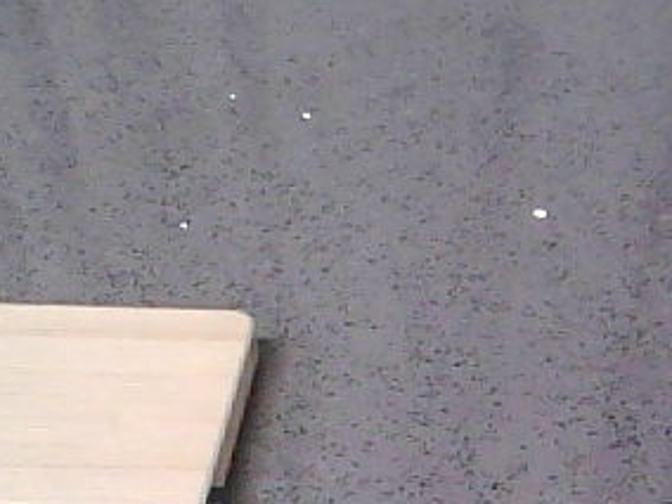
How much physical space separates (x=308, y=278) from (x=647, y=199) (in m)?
0.157

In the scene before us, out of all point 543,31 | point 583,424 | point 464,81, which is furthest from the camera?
point 543,31

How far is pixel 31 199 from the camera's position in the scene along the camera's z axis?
53.5 centimetres

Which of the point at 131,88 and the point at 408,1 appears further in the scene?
the point at 408,1

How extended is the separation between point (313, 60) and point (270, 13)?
0.202 ft

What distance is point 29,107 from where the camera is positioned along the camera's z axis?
59.9 centimetres

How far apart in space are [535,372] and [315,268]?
0.353 ft

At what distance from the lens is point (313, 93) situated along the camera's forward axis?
59.9cm

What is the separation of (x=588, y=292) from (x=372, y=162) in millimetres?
134

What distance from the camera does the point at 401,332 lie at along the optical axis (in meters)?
0.450

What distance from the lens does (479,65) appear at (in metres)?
0.613

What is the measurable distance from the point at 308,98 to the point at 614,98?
155 mm

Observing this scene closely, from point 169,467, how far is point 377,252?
14.8cm

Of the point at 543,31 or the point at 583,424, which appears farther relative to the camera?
the point at 543,31

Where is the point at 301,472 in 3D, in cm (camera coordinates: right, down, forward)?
(-1.1, 7.5, 39.7)

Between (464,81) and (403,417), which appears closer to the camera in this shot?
(403,417)

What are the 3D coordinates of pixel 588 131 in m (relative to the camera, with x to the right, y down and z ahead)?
(0.123, -0.059, 0.557)

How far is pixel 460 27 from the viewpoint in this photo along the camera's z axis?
0.649 m

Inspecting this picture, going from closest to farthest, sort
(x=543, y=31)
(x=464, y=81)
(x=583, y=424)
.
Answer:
1. (x=583, y=424)
2. (x=464, y=81)
3. (x=543, y=31)

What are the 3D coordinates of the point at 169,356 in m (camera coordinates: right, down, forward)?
(-0.058, 0.037, 0.421)

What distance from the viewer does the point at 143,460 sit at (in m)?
0.383

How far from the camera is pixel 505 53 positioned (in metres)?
0.623

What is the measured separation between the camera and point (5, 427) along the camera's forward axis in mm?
400
